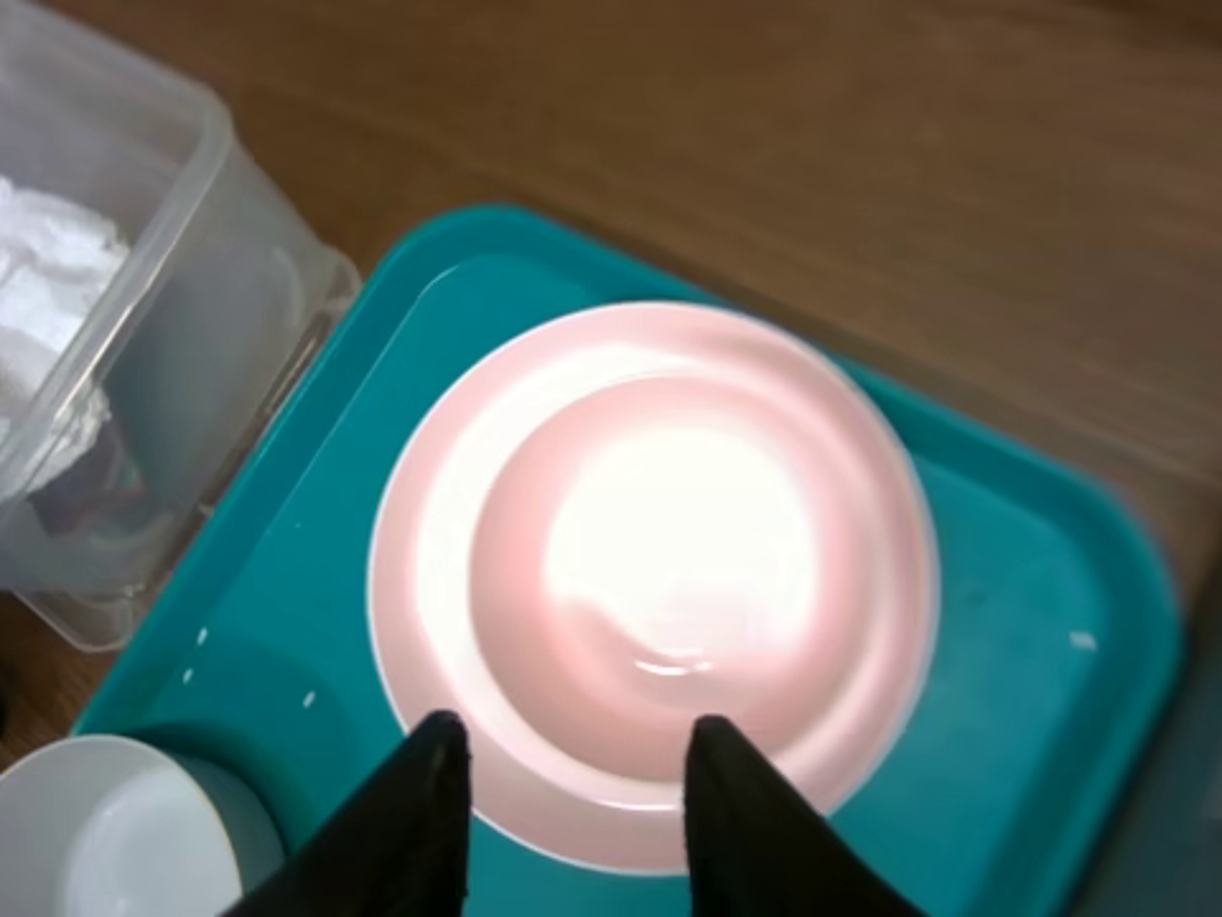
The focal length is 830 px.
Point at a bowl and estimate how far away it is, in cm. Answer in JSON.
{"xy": [658, 551], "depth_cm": 29.3}
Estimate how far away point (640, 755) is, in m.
0.28
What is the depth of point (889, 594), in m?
0.27
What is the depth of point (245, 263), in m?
0.29
